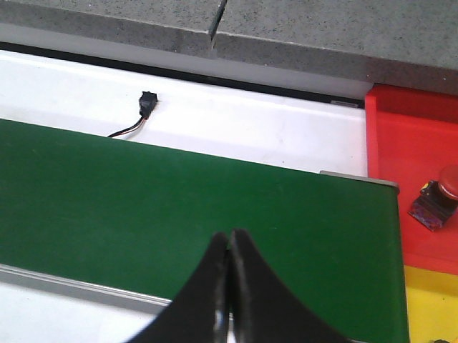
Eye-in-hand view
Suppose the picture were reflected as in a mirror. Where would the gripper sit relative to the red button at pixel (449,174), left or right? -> right
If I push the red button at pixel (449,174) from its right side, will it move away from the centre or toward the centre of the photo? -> toward the centre
